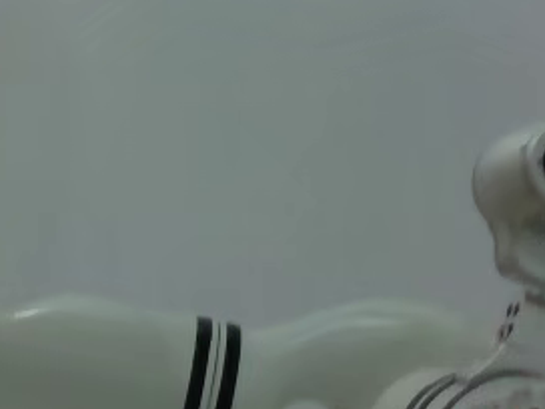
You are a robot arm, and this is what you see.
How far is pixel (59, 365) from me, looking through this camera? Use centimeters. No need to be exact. That's 45 centimeters.
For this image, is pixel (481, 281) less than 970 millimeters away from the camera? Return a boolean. True
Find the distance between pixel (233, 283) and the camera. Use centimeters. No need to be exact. 70 centimeters or so.
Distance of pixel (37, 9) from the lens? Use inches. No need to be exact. Depth: 28 inches.
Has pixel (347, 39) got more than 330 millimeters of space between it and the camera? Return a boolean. True
